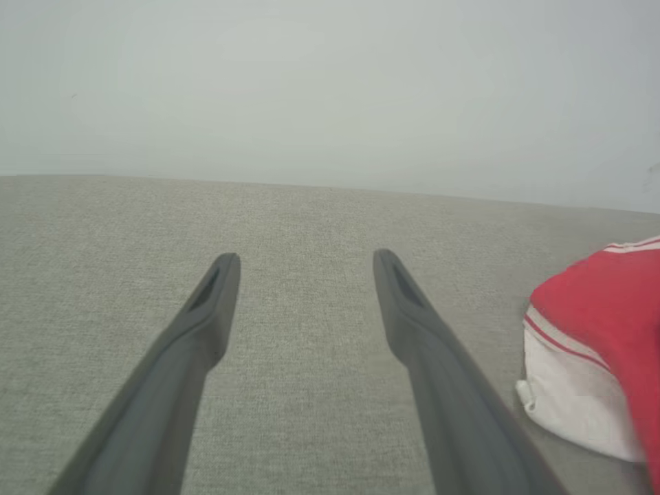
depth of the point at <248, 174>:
58.7 centimeters
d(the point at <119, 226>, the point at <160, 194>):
7.8 centimeters
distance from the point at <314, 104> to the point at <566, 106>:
43.5 centimeters
